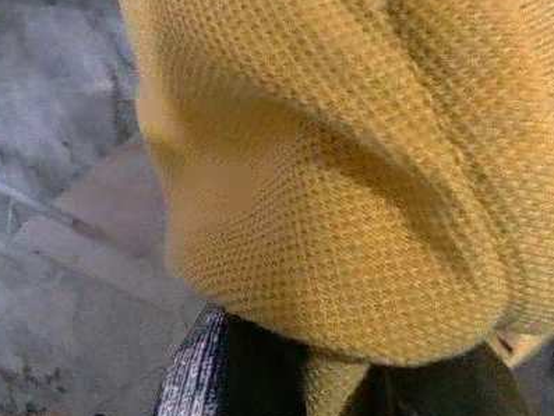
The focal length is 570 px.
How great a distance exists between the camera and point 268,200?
0.064 metres

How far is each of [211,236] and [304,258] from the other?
0.052 ft

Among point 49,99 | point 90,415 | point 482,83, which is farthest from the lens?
point 49,99

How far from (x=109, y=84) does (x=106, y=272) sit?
0.365 m

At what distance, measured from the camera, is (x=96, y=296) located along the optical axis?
96.5 centimetres

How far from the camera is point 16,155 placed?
1.126m

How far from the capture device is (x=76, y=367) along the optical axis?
945mm

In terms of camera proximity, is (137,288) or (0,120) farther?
(0,120)

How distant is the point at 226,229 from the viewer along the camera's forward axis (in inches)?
2.73

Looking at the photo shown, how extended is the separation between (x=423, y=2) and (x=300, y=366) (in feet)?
0.135

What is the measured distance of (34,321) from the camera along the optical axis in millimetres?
998

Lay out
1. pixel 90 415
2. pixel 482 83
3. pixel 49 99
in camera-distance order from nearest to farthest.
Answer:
pixel 482 83 < pixel 90 415 < pixel 49 99

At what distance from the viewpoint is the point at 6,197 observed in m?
1.099

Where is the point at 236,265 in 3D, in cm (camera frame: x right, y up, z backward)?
(-0.5, -0.7, -6.7)

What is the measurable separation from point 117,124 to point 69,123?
11.8cm

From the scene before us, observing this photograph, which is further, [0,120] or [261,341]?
[0,120]

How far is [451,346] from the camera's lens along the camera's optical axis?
2.30 inches

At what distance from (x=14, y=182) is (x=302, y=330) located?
116.7cm

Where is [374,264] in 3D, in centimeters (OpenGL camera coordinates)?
(1.0, -0.6, -5.9)

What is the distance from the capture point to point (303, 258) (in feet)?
0.199

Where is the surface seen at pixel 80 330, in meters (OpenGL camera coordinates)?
(-0.335, -0.208, -0.960)

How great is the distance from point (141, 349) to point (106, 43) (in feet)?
1.959

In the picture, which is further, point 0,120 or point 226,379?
point 0,120
